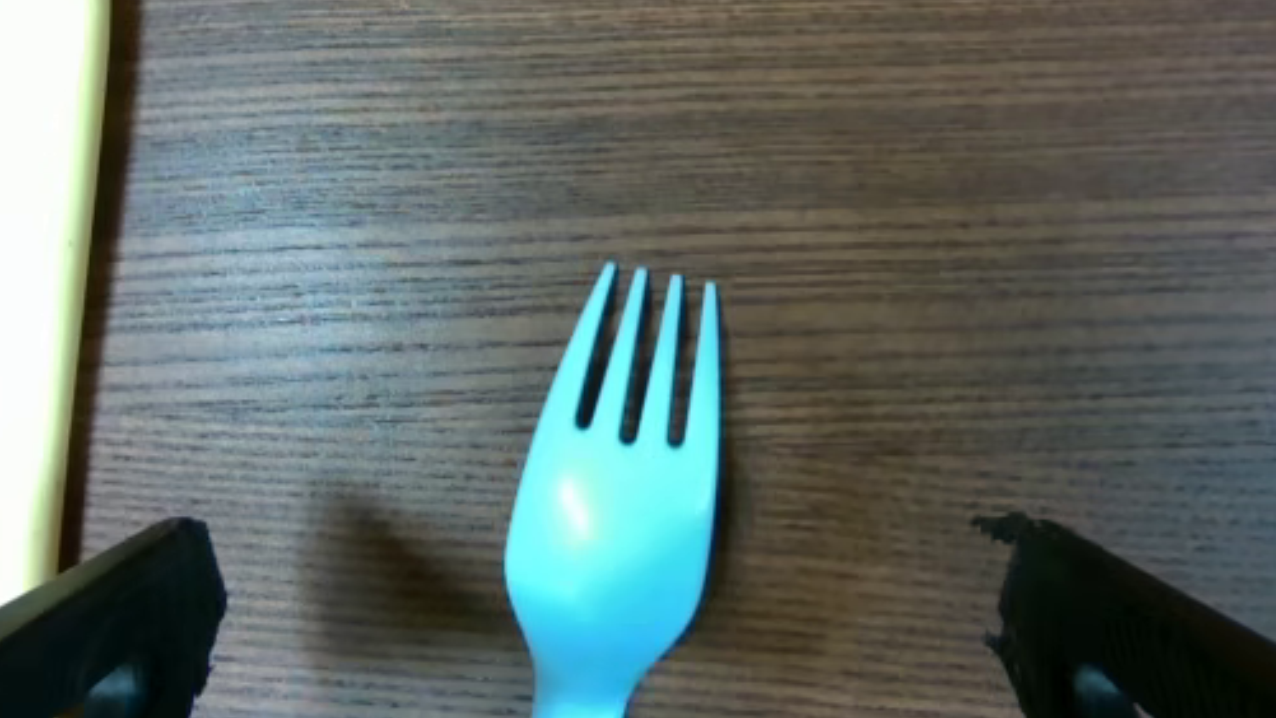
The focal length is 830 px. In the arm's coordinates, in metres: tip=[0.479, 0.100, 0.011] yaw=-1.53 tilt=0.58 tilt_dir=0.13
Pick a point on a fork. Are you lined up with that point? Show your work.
Fork: at (617, 497)
Spot straight below the gripper: (613, 537)
Error right in the image ≈ 0.000 m
Error up in the image ≈ 0.005 m
Image right, in the arm's axes = (cos(yaw), sin(yaw)) = (cos(-1.53), sin(-1.53)) = (0.041, -0.999)
Image up, in the arm's axes = (-sin(yaw), cos(yaw)) = (0.999, 0.041)
Move = error right × image right + error up × image up = 0.000 × (0.041, -0.999) + 0.005 × (0.999, 0.041) = (0.005, 0.000) m
Goal = tip + move = (0.479, 0.100) + (0.005, 0.000) = (0.484, 0.100) m
Distance to move = √(0.005² + 0.000²) = 0.005 m
Lined up (within 0.02 m)? 0.005 < 0.02, so yes
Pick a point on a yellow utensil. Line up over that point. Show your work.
Yellow utensil: at (34, 1)
Spot straight below the gripper: (613, 537)
Error right in the image ≈ -0.088 m
Error up in the image ≈ 0.076 m
Image right, in the arm's axes = (cos(yaw), sin(yaw)) = (cos(-1.53), sin(-1.53)) = (0.041, -0.999)
Image up, in the arm's axes = (-sin(yaw), cos(yaw)) = (0.999, 0.041)
Move = error right × image right + error up × image up = -0.088 × (0.041, -0.999) + 0.076 × (0.999, 0.041) = (0.072, 0.091) m
Goal = tip + move = (0.479, 0.100) + (0.072, 0.091) = (0.551, 0.191) m
Distance to move = √(0.072² + 0.091²) = 0.116 m
Already lined up (within 0.02 m)? 0.116 ≥ 0.02, so no
